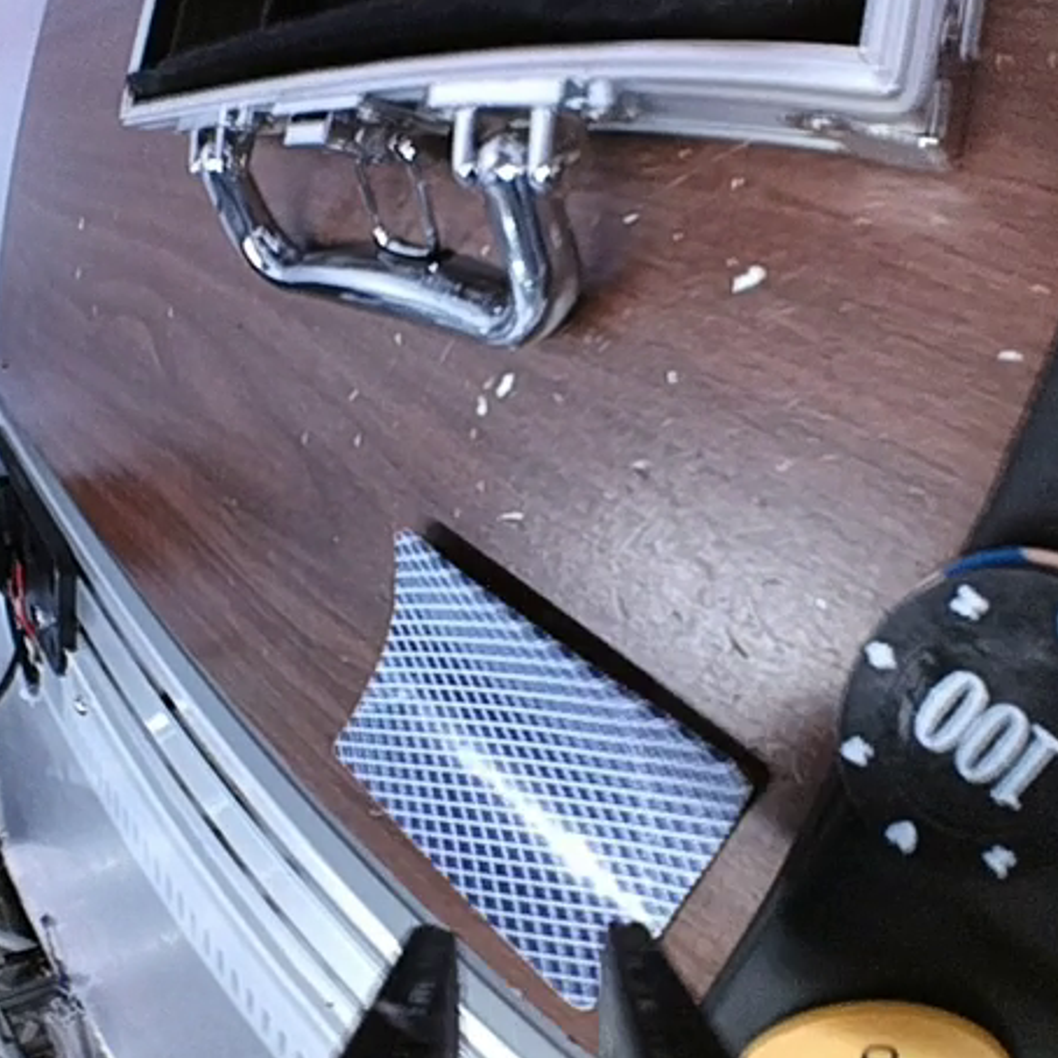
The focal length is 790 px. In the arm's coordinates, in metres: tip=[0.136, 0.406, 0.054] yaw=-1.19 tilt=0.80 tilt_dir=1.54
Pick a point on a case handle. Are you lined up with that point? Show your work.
Case handle: at (513, 306)
Where the gripper would land if it went straight down: (689, 850)
Error right in the picture ≈ -0.029 m
Error up in the picture ≈ 0.087 m
Picture right, in the arm's axes = (cos(yaw), sin(yaw)) = (cos(-1.19), sin(-1.19)) = (0.372, -0.928)
Picture up, in the arm's axes = (-sin(yaw), cos(yaw)) = (0.928, 0.372)
Move = error right × picture right + error up × picture up = -0.029 × (0.372, -0.928) + 0.087 × (0.928, 0.372) = (0.070, 0.059) m
New position = tip + move = (0.136, 0.406) + (0.070, 0.059) = (0.206, 0.465) m
Length of the move = √(0.070² + 0.059²) = 0.092 m
Lined up (within 0.02 m)? 0.092 ≥ 0.02, so no
